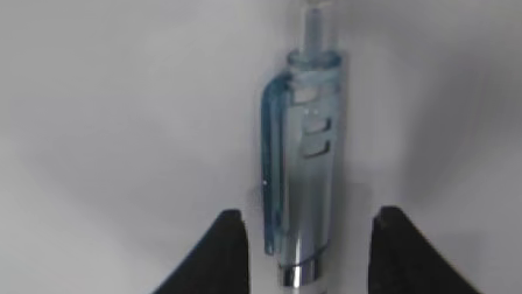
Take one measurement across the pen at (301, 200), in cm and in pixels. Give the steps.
Physical size: about 1.6 cm
Endpoints: (263, 199), (334, 201)
Size in pixels = sqrt((334 - 263)^2 + (201 - 199)^2) = 71 px
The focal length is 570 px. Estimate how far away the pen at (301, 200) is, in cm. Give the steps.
Distance from the camera = focal length * physical size / size in pixels = 570 * 1.6 / 71 = 12.8 cm
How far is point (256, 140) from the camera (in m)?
0.12
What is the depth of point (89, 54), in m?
0.12
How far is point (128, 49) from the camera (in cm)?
11.8
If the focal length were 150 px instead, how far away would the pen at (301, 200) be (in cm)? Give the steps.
Distance from the camera = focal length * physical size / size in pixels = 150 * 1.6 / 71 = 3.4 cm
